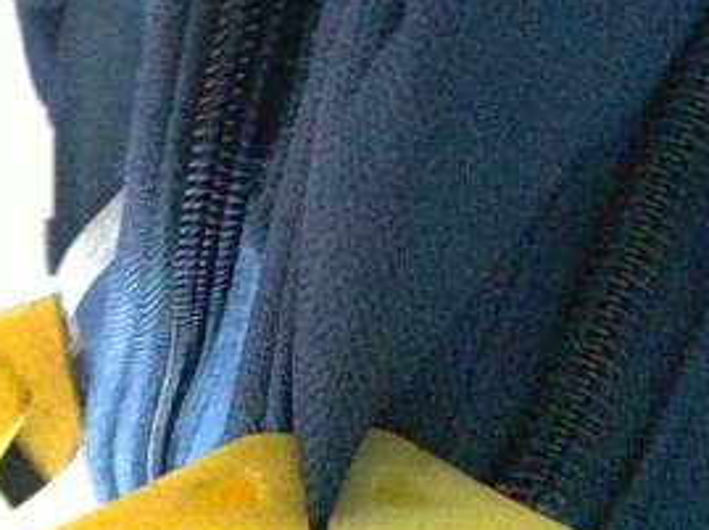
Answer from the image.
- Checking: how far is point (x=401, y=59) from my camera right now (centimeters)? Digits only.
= 8.8
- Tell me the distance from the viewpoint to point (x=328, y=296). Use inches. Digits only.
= 3.5
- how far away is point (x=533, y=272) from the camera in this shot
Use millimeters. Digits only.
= 106
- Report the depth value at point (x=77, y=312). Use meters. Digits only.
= 0.317
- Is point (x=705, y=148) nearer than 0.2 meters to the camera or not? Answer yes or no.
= Yes
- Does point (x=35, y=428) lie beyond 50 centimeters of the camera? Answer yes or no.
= No
